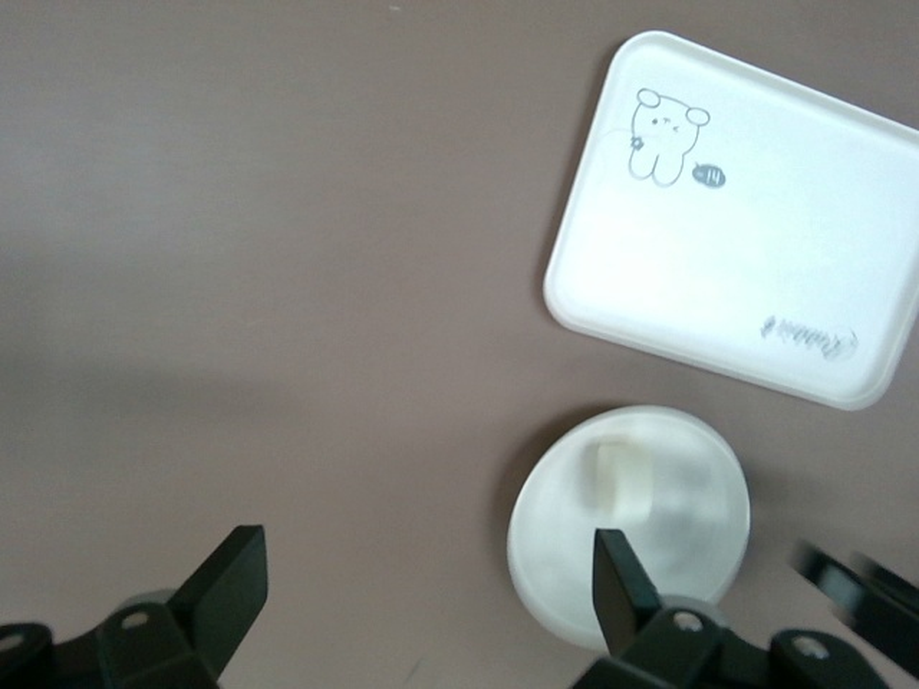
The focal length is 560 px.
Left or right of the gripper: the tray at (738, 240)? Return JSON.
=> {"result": "right"}
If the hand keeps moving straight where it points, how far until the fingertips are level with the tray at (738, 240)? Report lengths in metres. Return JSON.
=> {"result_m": 0.280}
